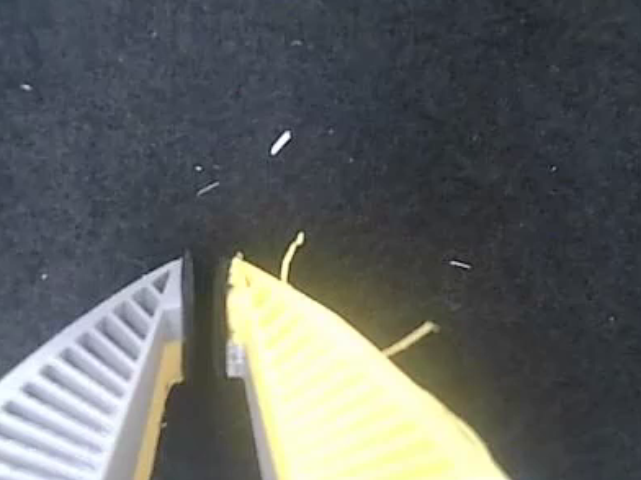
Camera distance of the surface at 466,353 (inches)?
6.0 inches
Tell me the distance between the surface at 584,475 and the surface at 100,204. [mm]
112 millimetres
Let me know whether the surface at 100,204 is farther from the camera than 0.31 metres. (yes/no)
no
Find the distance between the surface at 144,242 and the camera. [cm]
14.2 centimetres
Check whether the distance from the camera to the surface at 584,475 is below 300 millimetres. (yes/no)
yes
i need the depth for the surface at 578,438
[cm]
15.9 centimetres
